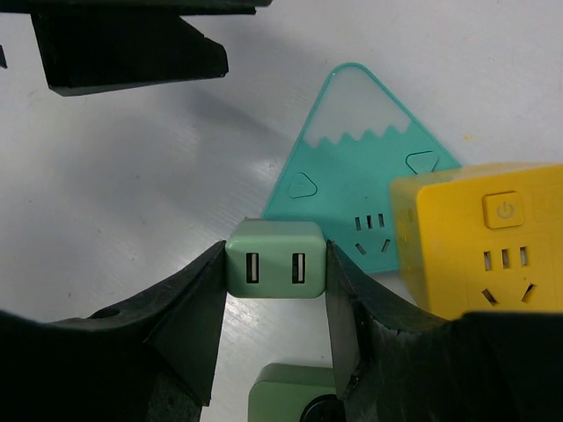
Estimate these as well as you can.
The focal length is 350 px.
Suppose the yellow cube socket block at (479, 228) is centered in the frame; which way should the camera turn to center the teal adapter at (276, 258) instead, right or left?
A: left B: right
-> A: left
To crop the yellow cube socket block at (479, 228) out of this picture while leaving the teal adapter at (276, 258) in, which edge, left or right, should the crop come from?
A: left B: right
-> B: right
